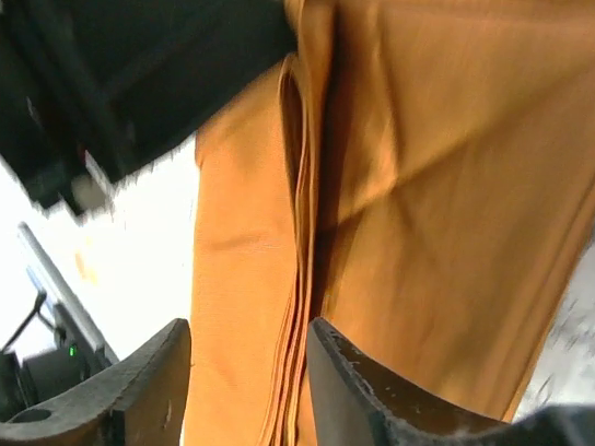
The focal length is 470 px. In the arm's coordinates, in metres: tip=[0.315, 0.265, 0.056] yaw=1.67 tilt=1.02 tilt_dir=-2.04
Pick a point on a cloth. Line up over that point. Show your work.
Cloth: pixel (408, 161)
Going straight down, the gripper lands at: (352, 287)
Error right in the image: about 0.019 m
Error up in the image: about 0.049 m
Image right, in the arm's axes = (cos(yaw), sin(yaw)) = (cos(1.67), sin(1.67)) = (-0.099, 0.995)
Image up, in the arm's axes = (-sin(yaw), cos(yaw)) = (-0.995, -0.099)
Move = error right * image right + error up * image up = 0.019 * (-0.099, 0.995) + 0.049 * (-0.995, -0.099) = (-0.051, 0.014) m
New position = tip + move = (0.315, 0.265) + (-0.051, 0.014) = (0.264, 0.279) m
Length of the move = sqrt((-0.051)^2 + 0.014^2) = 0.053 m
Lined up to begin with (within 0.02 m)? 0.053 >= 0.02, so no
